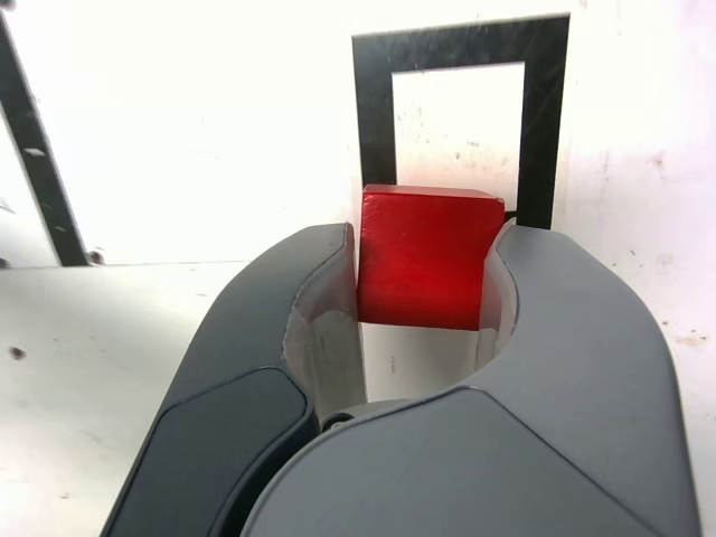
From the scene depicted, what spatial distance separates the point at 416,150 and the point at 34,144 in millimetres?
207

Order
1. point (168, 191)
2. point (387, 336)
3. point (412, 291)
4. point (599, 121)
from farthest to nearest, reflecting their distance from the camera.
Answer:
point (387, 336) > point (168, 191) > point (599, 121) > point (412, 291)

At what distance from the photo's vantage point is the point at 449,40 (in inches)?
7.83

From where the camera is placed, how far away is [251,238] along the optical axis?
0.246 metres

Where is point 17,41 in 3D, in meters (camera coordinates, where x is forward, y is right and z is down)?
(0.217, -0.168, -0.113)

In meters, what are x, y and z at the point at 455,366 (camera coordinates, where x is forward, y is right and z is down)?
(0.266, 0.062, 0.059)

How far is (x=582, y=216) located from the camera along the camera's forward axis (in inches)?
8.81

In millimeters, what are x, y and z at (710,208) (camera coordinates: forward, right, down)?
(216, 178, -30)

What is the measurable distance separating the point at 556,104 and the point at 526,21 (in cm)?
3.9

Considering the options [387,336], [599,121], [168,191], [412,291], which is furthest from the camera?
[387,336]

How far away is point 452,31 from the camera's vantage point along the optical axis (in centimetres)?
19.7

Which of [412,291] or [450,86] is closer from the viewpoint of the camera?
[412,291]

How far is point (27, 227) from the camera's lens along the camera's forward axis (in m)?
0.256

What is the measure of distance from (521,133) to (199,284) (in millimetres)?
196

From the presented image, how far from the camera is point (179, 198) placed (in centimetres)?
24.0

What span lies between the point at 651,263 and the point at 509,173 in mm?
92

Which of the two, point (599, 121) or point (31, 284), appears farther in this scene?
point (31, 284)

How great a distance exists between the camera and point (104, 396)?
0.302 m

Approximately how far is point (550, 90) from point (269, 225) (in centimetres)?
15.6

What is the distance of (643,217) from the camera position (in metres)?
0.221

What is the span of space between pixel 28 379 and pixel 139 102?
0.709ft

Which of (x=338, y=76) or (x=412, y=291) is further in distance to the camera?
(x=338, y=76)

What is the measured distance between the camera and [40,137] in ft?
0.768
